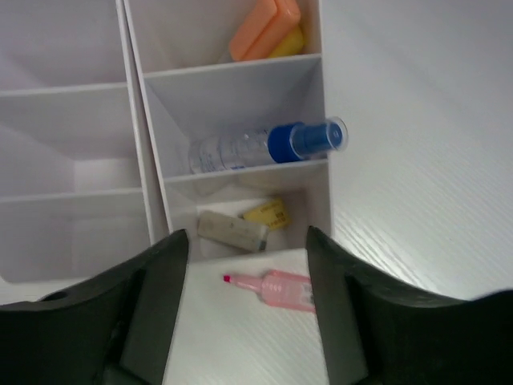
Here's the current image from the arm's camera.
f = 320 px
[INFO] jaw tip to the small blue-capped bottle distance: 6 centimeters
[INFO] the pink marker depth along approach from the fingertips: 2 centimeters
[INFO] sensor-to-cream eraser at x=239, y=233 distance: 23 centimeters
